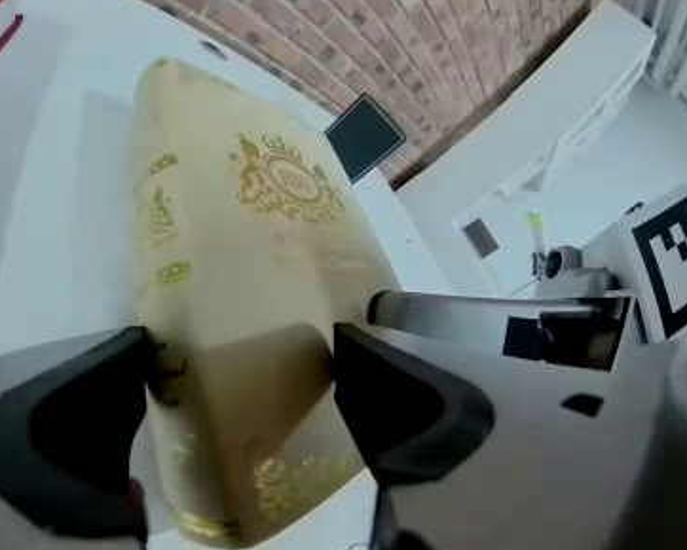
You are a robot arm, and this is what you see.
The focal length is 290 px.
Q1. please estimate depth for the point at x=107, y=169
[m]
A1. 0.122 m.

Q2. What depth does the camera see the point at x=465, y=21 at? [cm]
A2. 62.9 cm from the camera.

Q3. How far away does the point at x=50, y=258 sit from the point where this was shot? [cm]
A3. I'd say 8.5 cm.

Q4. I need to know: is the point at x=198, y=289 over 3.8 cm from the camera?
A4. yes

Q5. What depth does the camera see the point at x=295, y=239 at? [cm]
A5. It's about 11.2 cm away.

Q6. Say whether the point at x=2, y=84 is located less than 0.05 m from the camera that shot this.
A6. no

